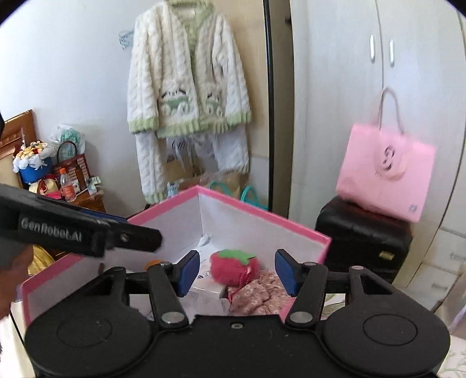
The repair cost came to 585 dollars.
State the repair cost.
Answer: 585 dollars
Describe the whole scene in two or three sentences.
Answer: A black gripper reaches in over an open white box with a pink rim, which holds a pinkish-red item with green on it and some crumpled, soft-looking material. Behind it, a pale knitted cardigan with green trim hangs near a tall mirror, and a pink bag stands on a black surface. More assorted items are piled up at the far left.
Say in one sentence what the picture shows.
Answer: The picture shows a black gripper above an open pink-rimmed box of soft items in a room with hanging clothes and pale cupboards.
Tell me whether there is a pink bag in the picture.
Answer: Yes, there is.
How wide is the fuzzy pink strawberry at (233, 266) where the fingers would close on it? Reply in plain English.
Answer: The fuzzy pink strawberry at (233, 266): about 61 mm.
